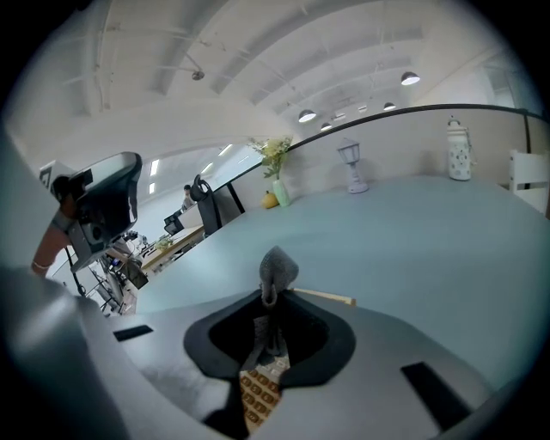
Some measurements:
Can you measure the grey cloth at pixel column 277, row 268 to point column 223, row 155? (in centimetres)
568.6 cm
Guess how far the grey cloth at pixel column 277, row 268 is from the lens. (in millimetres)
102 mm
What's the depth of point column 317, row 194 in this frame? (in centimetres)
56.1 cm
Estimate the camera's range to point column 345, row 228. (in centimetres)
26.0 cm
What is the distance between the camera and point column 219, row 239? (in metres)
0.544 m
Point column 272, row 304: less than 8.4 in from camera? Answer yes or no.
yes
